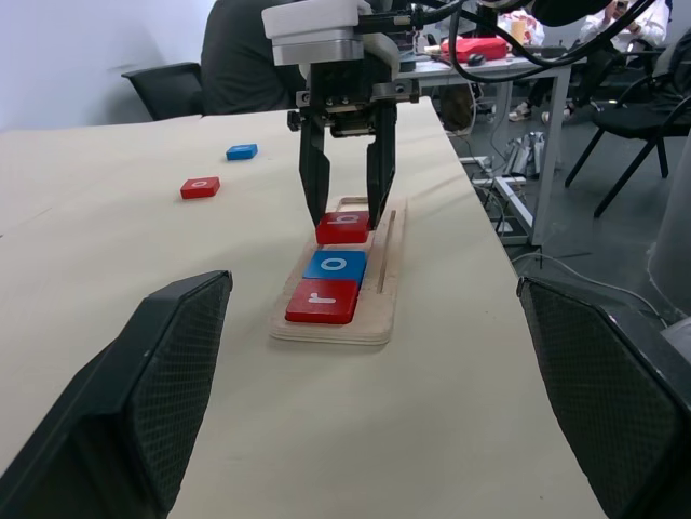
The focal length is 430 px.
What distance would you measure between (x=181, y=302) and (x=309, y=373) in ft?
0.36

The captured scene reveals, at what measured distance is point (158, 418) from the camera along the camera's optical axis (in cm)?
6.2

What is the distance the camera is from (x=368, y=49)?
223mm

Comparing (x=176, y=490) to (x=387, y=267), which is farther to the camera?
(x=387, y=267)

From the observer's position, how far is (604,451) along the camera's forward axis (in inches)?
2.71

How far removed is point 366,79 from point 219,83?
940 mm

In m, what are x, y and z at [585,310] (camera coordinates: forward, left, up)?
(0.075, -0.043, -0.008)

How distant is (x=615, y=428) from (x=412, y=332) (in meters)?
0.13

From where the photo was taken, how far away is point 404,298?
215 mm

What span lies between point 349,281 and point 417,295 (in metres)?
0.04

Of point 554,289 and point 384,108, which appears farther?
point 384,108

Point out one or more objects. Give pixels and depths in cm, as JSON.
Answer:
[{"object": "tray", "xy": [373, 313], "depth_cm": 19.6}]

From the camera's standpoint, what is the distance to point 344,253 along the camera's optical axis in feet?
0.77

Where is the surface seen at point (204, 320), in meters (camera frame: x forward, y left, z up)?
(0.083, 0.027, -0.011)

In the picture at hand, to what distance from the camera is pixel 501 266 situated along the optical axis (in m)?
0.23

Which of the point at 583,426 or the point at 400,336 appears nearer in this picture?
the point at 583,426

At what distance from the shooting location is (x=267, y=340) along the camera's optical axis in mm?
198

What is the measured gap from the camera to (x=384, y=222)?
0.872 ft
